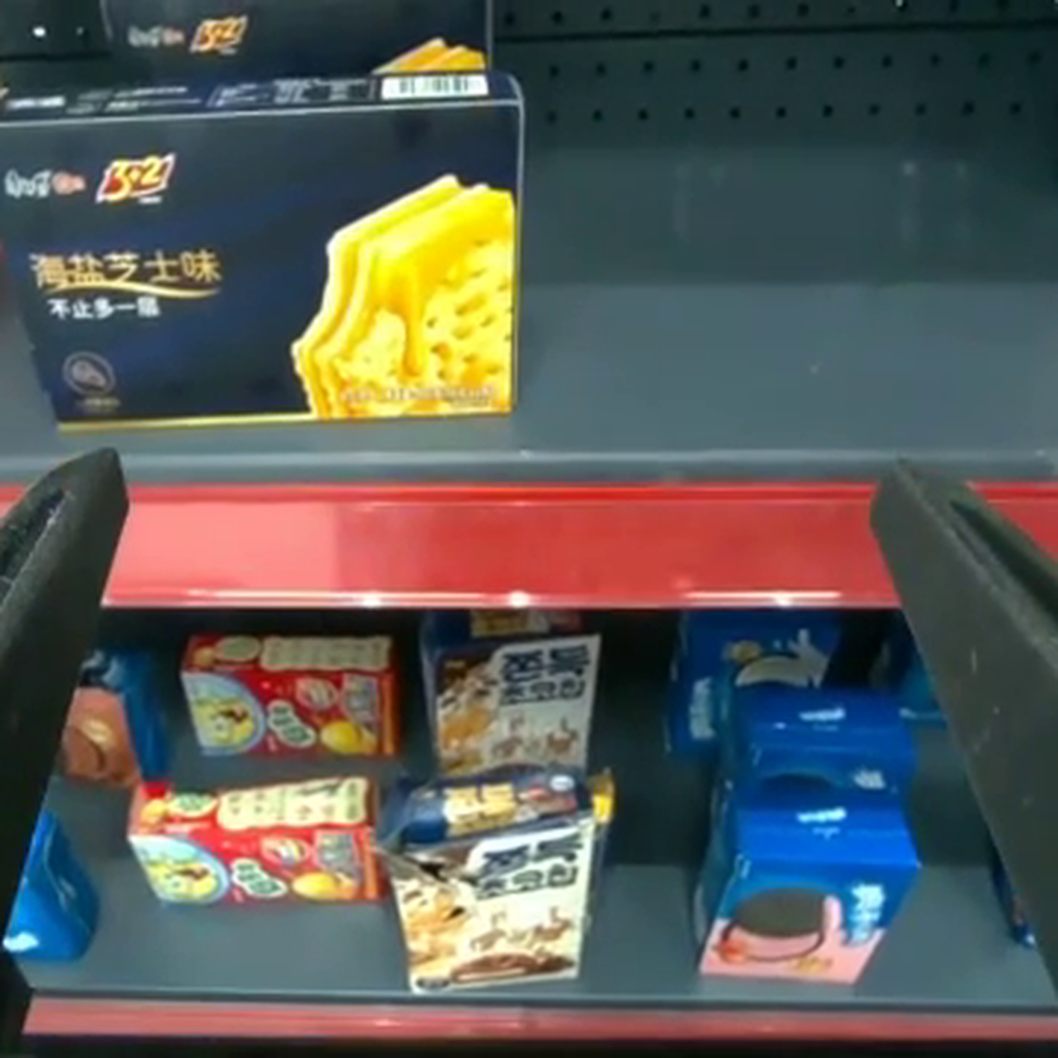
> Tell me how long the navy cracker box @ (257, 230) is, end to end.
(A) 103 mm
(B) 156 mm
(B)
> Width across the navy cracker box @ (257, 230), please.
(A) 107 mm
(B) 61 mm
(A)
